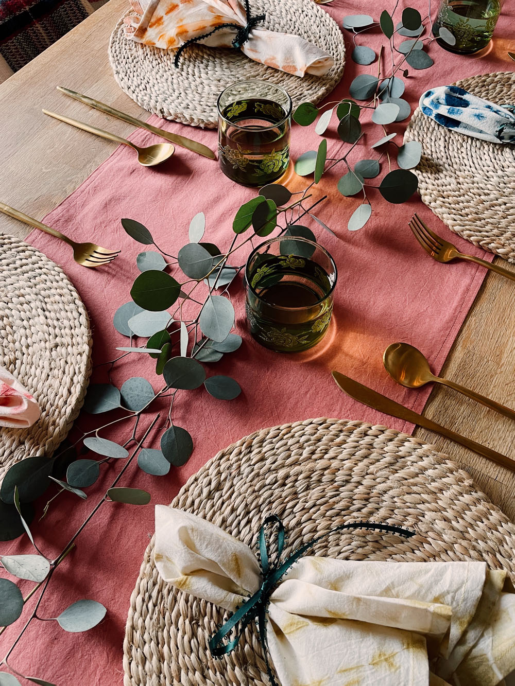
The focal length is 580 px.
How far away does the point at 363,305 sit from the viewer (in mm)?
675

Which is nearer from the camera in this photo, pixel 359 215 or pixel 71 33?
pixel 359 215

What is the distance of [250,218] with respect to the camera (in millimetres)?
630

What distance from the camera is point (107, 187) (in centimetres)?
78

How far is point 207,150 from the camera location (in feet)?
2.64

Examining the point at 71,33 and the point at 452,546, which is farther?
the point at 71,33

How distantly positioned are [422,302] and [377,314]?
0.18 ft

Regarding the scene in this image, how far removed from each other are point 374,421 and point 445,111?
0.47 meters

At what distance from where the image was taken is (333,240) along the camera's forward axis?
732 mm

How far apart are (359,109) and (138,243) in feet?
1.16

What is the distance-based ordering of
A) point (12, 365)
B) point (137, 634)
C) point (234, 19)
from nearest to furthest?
1. point (137, 634)
2. point (12, 365)
3. point (234, 19)

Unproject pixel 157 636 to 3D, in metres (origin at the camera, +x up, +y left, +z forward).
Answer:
(-0.23, 0.08, 0.44)

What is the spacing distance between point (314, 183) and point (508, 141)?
0.26m

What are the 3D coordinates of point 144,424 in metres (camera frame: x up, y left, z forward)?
(-0.08, 0.11, 0.58)

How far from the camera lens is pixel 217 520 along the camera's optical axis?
0.50 meters

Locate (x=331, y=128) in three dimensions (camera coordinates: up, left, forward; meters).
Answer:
(0.32, -0.11, 0.85)

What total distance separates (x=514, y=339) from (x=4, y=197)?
66 cm

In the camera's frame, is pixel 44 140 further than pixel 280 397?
Yes

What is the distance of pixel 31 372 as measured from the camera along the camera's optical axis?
0.59 m

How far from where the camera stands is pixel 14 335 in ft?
2.01

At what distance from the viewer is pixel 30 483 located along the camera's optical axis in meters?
0.52

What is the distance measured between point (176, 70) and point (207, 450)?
0.60 m

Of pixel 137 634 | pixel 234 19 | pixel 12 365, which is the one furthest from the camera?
pixel 234 19
